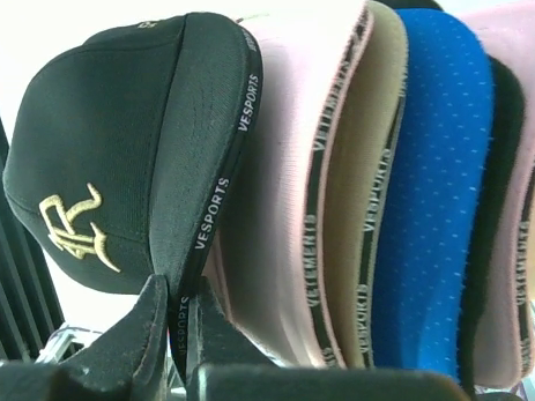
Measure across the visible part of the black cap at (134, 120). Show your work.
Physical size ≈ 12.6 cm
Endpoints: (78, 281), (171, 19)
Size in pixels = √((171 - 78)² + (281 - 19)²) = 278 px
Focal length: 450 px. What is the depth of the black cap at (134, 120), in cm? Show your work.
Depth = focal length · physical size / size in pixels = 450 · 12.6 / 278 = 20.4 cm
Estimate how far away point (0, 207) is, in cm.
264.8
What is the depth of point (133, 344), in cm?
8.7
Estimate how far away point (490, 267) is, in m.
0.160
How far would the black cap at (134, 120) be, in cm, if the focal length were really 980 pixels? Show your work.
Depth = focal length · physical size / size in pixels = 980 · 12.6 / 278 = 44.4 cm
